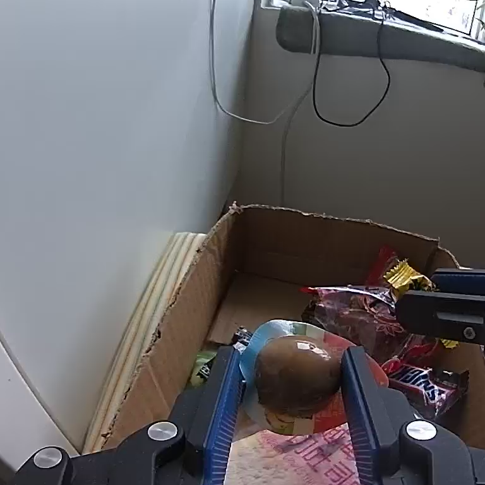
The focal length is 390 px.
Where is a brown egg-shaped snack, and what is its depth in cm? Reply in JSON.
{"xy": [296, 374], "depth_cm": 11.1}
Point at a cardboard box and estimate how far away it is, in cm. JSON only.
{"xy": [254, 263], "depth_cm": 30.9}
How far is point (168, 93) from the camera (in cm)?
28.5
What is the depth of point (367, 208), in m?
0.754
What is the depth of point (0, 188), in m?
0.115
